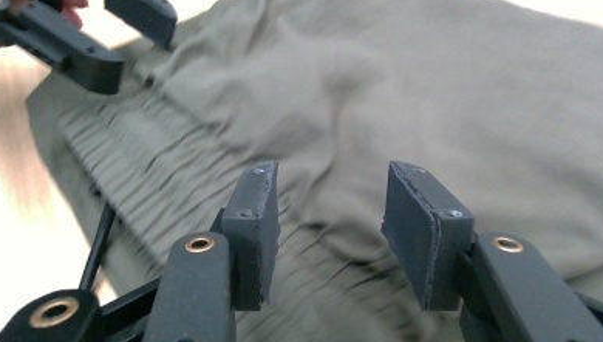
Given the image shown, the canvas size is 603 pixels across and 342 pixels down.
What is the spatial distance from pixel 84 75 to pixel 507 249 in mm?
177

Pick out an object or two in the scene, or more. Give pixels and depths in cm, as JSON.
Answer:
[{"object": "dark drawcord", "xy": [98, 251], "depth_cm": 16.3}]

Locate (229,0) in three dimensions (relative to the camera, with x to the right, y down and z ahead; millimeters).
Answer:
(-60, -142, 279)

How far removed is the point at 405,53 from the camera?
0.217 m

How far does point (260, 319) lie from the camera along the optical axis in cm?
12.4

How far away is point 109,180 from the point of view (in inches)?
7.13

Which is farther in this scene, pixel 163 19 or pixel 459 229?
pixel 163 19

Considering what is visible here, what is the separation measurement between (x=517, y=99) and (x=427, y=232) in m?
0.154

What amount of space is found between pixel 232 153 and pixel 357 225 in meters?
0.086

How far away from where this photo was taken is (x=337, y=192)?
15.9 centimetres

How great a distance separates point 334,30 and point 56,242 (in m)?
0.214

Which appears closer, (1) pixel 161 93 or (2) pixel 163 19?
(2) pixel 163 19

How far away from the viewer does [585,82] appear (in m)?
0.183

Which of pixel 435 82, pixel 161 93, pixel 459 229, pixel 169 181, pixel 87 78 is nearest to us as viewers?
pixel 459 229

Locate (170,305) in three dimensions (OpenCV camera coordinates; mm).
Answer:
(-20, 21, 52)

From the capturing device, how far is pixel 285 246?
148mm

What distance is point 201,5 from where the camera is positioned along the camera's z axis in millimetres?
303

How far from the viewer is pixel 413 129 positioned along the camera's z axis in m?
0.183
